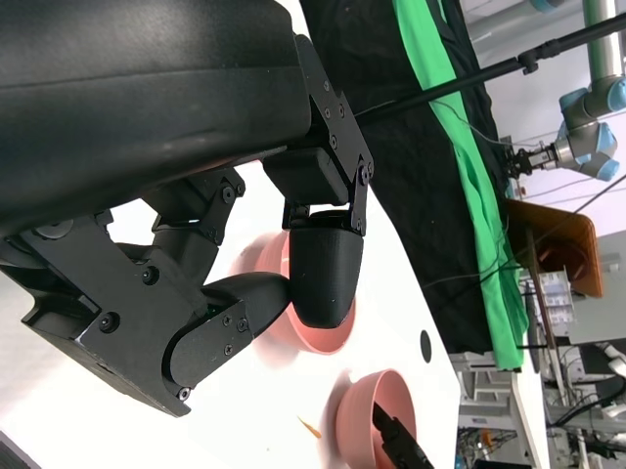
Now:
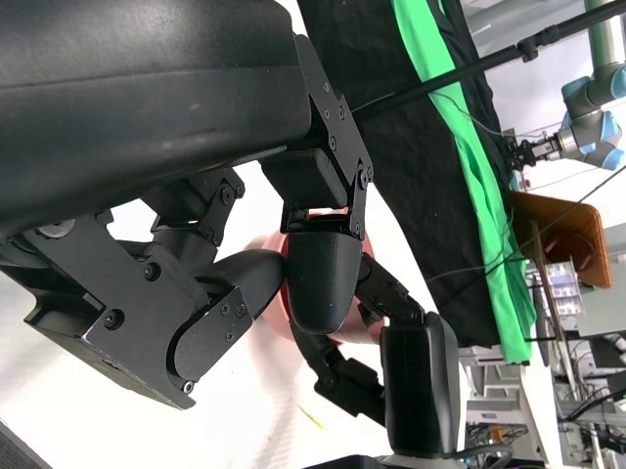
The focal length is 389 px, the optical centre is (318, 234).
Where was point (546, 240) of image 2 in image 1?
[540, 250]
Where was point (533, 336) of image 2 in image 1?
[525, 343]
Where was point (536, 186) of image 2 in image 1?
[532, 194]
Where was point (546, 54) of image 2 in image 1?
[545, 65]
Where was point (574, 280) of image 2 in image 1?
[567, 290]
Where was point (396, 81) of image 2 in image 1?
[397, 88]
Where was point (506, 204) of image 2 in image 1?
[501, 212]
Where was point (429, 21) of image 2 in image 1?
[431, 29]
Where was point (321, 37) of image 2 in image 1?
[323, 42]
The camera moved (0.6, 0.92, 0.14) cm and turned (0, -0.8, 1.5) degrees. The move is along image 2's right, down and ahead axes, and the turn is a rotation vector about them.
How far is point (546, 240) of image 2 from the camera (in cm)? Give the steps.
Same point in image 1: (540, 250)
Lens distortion: small
Corrected for the turn = (540, 250) rotated by (0, 0.8, -1.5) degrees = (548, 244)
Parallax in y = 244 - 240 = 4 px, too small to triangulate
Depth ≈ 112.8 cm
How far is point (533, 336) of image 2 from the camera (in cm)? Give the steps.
Same point in image 1: (525, 343)
Lens distortion: small
Corrected for the turn = (525, 343) rotated by (0, 0.8, -1.5) degrees = (535, 338)
Parallax in x = 535 - 533 = 2 px, too small to triangulate
Depth ≈ 110.7 cm
